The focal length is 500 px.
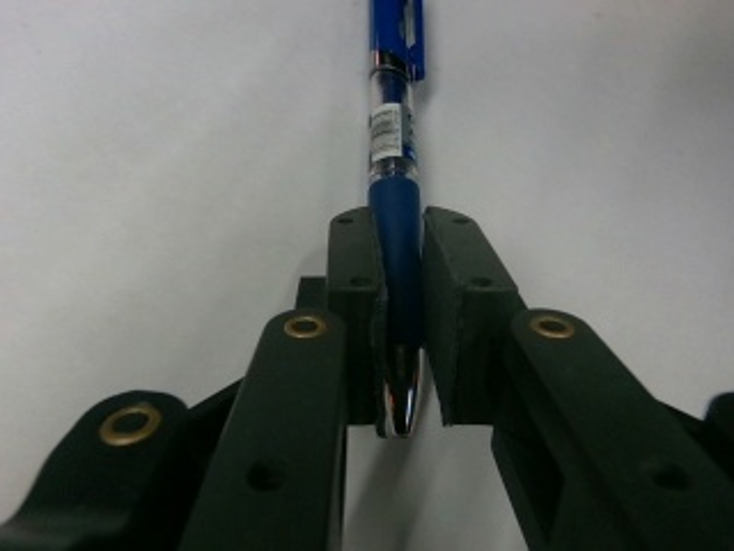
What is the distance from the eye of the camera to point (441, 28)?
151 millimetres

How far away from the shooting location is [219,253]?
11.3 cm

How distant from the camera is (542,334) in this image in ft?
0.224

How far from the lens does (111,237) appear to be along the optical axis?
0.371 ft

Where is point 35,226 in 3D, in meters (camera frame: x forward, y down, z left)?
(0.113, -0.011, 0.077)

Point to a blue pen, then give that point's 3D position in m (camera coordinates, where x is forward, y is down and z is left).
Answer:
[397, 242], at (0.097, -0.006, -0.006)

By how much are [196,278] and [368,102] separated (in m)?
0.067

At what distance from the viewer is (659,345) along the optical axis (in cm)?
11.0

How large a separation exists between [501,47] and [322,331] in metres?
0.120

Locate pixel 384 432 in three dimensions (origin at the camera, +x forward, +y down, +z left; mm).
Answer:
(91, 29, -3)

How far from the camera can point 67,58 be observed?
137mm

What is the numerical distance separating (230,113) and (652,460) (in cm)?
12.1

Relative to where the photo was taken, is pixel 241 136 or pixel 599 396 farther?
pixel 241 136

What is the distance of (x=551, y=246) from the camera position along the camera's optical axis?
0.119m

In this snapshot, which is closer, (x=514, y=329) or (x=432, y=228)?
(x=514, y=329)

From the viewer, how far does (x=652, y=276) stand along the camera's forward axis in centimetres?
11.8

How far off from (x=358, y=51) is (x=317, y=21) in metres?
0.017

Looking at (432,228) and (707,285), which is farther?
(707,285)
